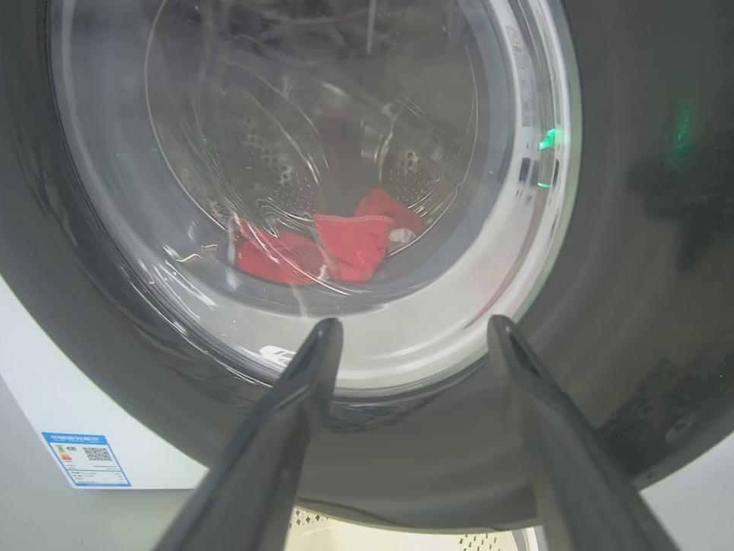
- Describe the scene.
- A gripper with two dark fingers is in front of a front-loading washing machine with a round glass door. Some red cloth items lie at the bottom of the metal drum. A blue and white label with a QR code is on the white front at the lower left.
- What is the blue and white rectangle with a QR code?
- It is a label stuck on the white front of the machine.
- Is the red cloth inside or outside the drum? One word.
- Inside
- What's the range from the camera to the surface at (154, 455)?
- 456 millimeters
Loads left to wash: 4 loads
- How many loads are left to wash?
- There are 4 loads left to wash.
